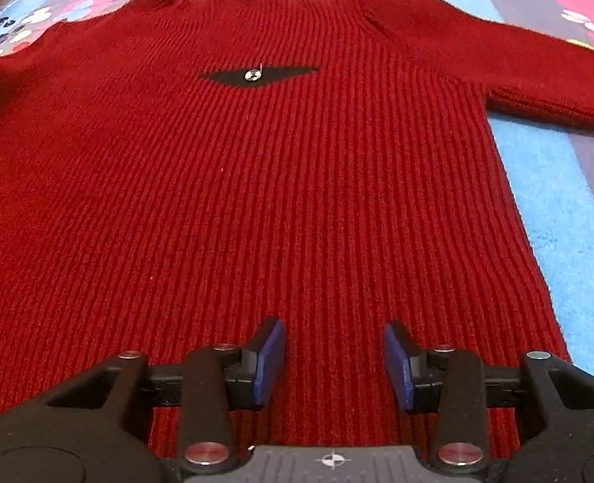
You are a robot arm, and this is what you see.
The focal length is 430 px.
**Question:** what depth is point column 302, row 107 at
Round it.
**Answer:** 10 inches.

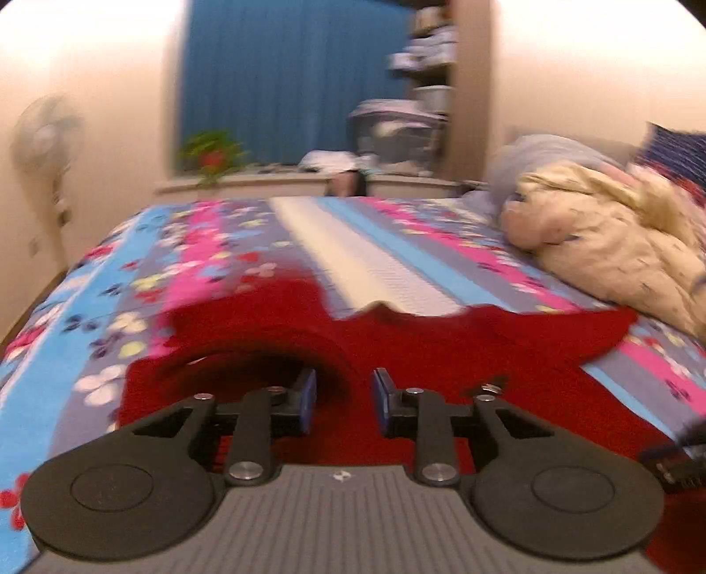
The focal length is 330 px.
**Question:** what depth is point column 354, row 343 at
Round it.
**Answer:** 16 inches.

